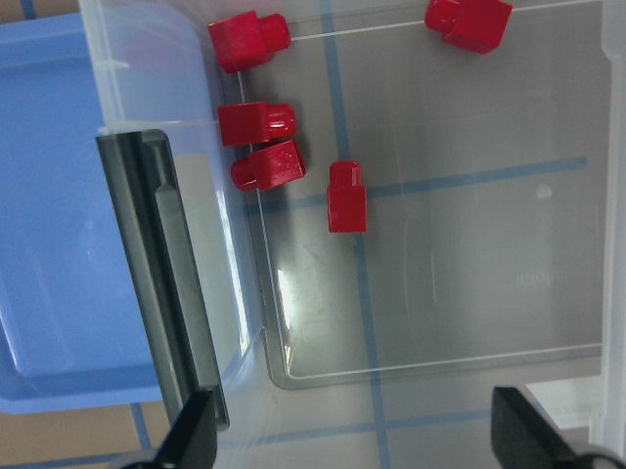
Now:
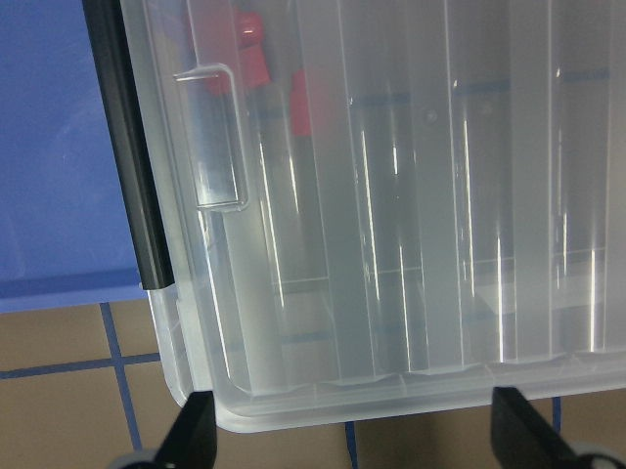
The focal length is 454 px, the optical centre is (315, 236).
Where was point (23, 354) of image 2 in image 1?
[53, 447]
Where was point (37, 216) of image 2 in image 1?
[62, 312]
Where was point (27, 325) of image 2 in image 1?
[56, 419]
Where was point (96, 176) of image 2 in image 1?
[121, 271]
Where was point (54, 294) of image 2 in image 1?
[81, 394]
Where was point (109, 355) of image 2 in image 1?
[138, 448]
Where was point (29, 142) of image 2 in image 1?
[52, 238]
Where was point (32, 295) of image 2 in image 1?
[59, 395]
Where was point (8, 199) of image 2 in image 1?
[32, 296]
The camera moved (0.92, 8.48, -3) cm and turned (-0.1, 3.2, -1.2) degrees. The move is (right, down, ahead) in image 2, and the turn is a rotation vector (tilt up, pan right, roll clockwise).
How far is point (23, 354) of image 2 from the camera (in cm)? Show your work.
Match in image 1: (53, 447)
Lens distortion: small
Without the rotation = (53, 447) rotated by (0.1, -3.2, 1.2) degrees = (14, 447)
Parallax in y = 447 − 354 = 93 px
Pixels from centre = 447 − 236 = 211 px
Depth = (focal length × move down − pixels from centre × move ahead) ÷ parallax = (454 × 8.48 − 211 × (-3)) ÷ 93 = (3849.92 − (-633)) ÷ 93 = 4482.92 ÷ 93 = 48.2 cm
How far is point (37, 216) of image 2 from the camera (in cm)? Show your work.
Match in image 1: (62, 312)
Lens distortion: small
Without the rotation = (62, 312) rotated by (0.1, -3.2, 1.2) degrees = (26, 308)
Parallax in y = 308 − 216 = 92 px
Pixels from centre = 308 − 236 = 72 px
Depth = (focal length × move down − pixels from centre × move ahead) ÷ parallax = (454 × 8.48 − 72 × (-3)) ÷ 92 = (3849.92 − (-216)) ÷ 92 = 4065.92 ÷ 92 = 44.2 cm
